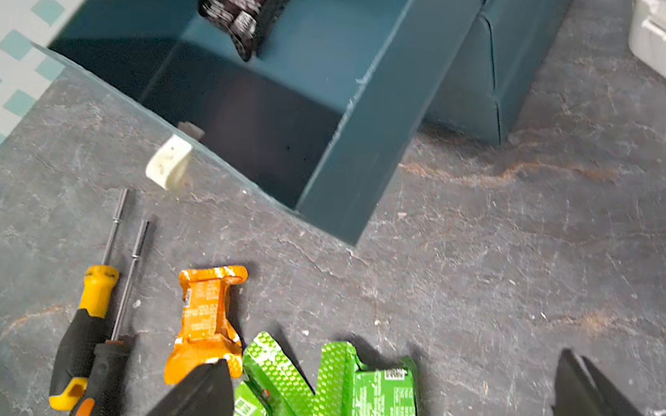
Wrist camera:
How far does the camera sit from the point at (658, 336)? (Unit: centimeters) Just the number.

25.7

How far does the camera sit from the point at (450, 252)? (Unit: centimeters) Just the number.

32.5

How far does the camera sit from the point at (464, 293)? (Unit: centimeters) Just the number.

31.2

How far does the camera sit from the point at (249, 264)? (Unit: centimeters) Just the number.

39.3

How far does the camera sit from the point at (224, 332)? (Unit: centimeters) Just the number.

37.0

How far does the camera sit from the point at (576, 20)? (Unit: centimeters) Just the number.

34.1

